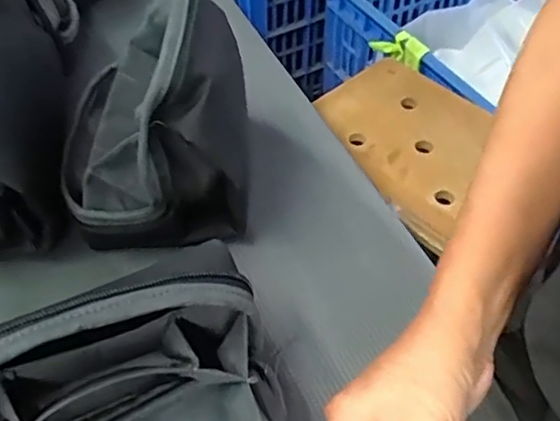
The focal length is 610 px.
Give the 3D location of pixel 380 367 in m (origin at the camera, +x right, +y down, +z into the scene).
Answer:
(0.049, 0.077, 0.291)

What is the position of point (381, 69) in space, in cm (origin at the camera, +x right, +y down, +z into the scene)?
(15.9, -22.0, 96.8)

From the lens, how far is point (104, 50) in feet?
2.10

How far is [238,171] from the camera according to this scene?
1.272ft

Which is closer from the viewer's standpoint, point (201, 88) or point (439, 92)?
point (201, 88)

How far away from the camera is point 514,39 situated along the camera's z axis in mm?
1505

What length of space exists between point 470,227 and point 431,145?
0.56 metres

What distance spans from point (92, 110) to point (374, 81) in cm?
56.2

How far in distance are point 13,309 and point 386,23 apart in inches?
42.37

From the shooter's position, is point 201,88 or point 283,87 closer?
point 201,88

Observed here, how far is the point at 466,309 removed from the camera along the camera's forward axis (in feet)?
0.95

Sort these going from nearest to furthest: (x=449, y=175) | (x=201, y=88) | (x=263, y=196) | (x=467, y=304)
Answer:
(x=467, y=304) < (x=201, y=88) < (x=263, y=196) < (x=449, y=175)

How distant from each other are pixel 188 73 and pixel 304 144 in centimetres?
16.7

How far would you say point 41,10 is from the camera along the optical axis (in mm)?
520

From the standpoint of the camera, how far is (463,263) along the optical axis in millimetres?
300

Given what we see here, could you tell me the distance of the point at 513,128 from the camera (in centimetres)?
31.6

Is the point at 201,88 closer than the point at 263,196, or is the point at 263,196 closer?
the point at 201,88

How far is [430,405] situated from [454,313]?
0.05 m

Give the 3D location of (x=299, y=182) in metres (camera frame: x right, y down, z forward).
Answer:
(0.015, -0.022, 0.476)

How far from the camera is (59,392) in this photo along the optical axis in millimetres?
300

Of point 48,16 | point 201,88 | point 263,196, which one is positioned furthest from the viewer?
point 48,16

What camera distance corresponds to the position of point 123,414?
30.6 cm

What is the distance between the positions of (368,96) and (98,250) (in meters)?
0.59
